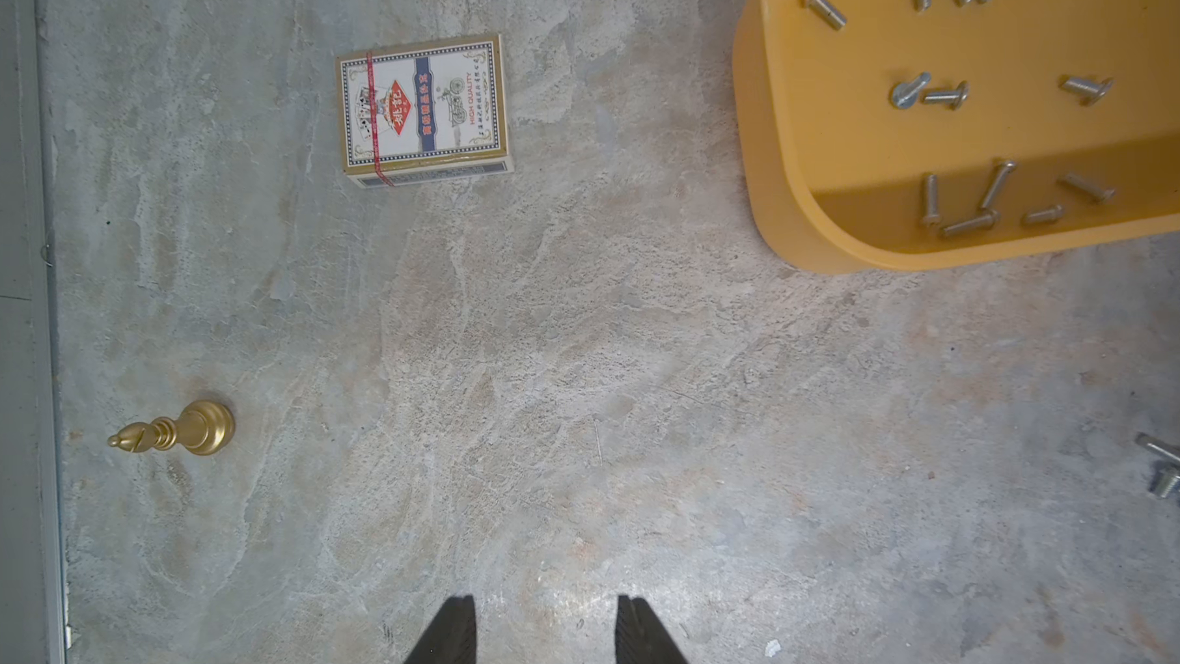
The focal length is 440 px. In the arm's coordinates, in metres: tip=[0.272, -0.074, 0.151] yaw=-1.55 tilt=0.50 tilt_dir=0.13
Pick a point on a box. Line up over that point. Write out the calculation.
Box: at (432, 116)
Spot straight below the gripper: (564, 470)
Error right in the picture: about -0.066 m
Error up in the picture: about 0.171 m
Picture right, in the arm's axes = (cos(yaw), sin(yaw)) = (cos(-1.55), sin(-1.55)) = (0.021, -1.000)
Picture up, in the arm's axes = (-sin(yaw), cos(yaw)) = (1.000, 0.021)
Move = error right * picture right + error up * picture up = -0.066 * (0.021, -1.000) + 0.171 * (1.000, 0.021) = (0.170, 0.070) m
New position = tip + move = (0.272, -0.074) + (0.170, 0.070) = (0.442, -0.004) m
Length of the move = sqrt(0.170^2 + 0.070^2) = 0.184 m
Lined up before moving (within 0.02 m)? 0.184 >= 0.02, so no
